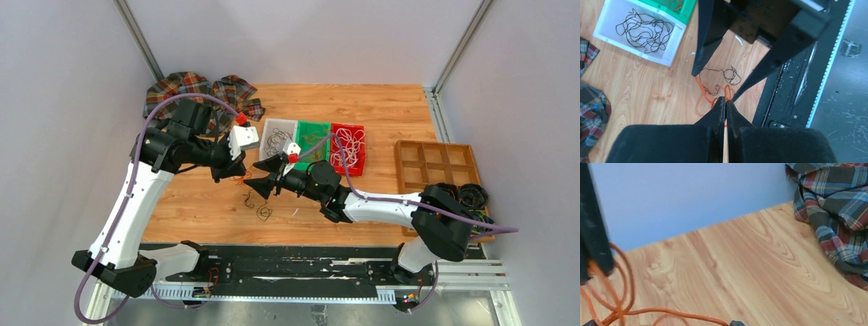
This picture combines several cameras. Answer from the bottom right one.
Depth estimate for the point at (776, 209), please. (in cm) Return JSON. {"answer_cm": 68.8}
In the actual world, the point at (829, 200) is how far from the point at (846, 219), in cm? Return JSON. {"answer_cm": 6.8}
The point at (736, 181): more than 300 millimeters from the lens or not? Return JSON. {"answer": true}
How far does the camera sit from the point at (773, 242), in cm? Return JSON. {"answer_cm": 60.4}
